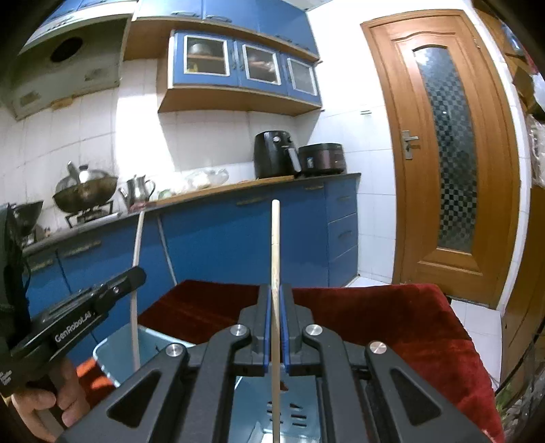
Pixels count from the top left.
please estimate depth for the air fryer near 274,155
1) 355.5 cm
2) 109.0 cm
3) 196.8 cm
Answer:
2)
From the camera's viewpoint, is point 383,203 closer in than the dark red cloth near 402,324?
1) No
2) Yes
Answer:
1)
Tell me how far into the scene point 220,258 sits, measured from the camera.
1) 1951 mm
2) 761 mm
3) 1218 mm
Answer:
2)
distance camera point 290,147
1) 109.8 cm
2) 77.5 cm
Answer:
1)
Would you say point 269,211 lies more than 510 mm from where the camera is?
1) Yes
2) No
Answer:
1)
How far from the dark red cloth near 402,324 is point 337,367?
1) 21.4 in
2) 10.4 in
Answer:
2)
